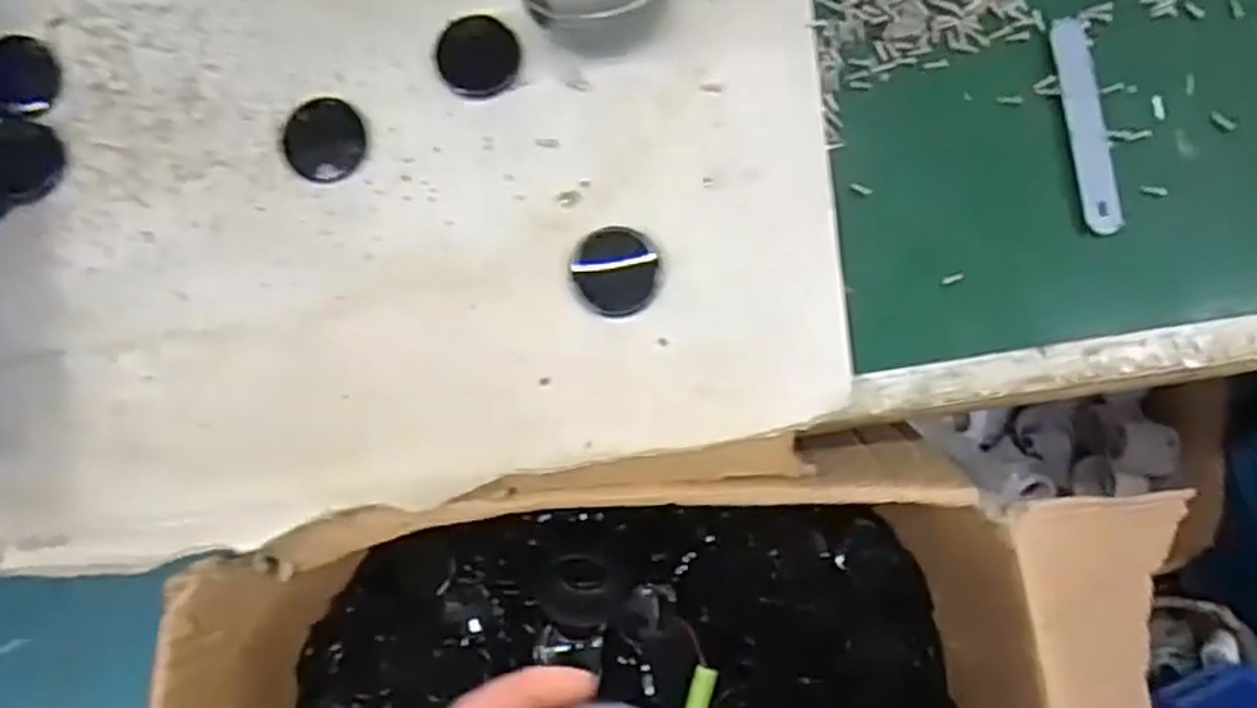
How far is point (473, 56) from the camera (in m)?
0.401
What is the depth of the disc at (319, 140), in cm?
40.2
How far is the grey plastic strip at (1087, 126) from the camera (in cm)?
39.3
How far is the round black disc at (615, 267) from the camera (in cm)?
38.4
